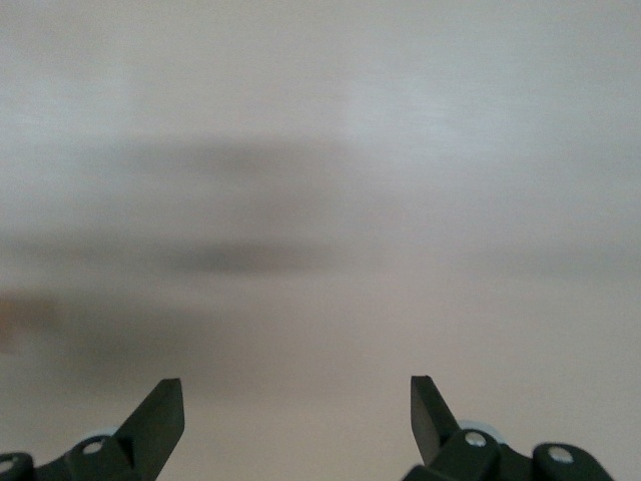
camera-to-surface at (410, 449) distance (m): 0.45
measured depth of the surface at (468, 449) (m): 0.10
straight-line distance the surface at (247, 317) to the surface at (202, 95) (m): 0.23
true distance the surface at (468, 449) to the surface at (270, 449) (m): 0.42
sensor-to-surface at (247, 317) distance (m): 0.42
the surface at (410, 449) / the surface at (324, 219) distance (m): 0.29
